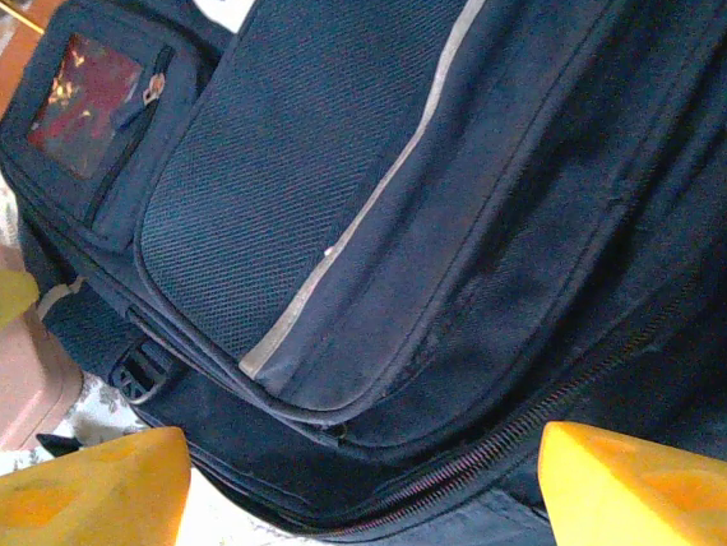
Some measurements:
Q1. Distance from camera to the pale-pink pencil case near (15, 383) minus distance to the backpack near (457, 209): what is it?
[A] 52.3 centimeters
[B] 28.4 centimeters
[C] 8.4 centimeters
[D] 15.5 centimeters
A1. D

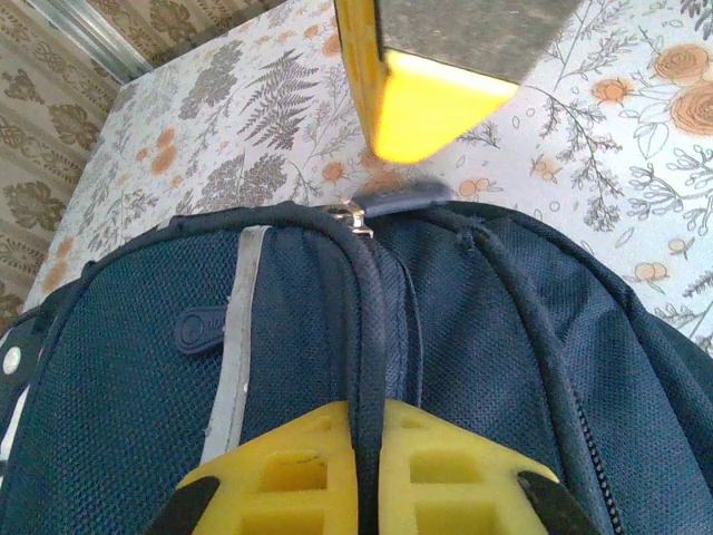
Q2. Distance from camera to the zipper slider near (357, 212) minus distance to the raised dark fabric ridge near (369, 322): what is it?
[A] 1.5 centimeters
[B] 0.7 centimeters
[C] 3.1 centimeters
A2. C

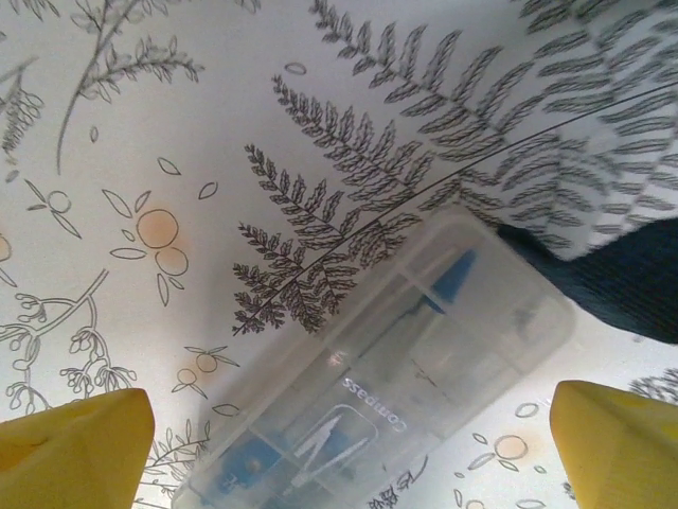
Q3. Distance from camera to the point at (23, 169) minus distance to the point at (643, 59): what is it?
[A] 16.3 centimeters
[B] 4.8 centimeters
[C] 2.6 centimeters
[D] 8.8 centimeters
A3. C

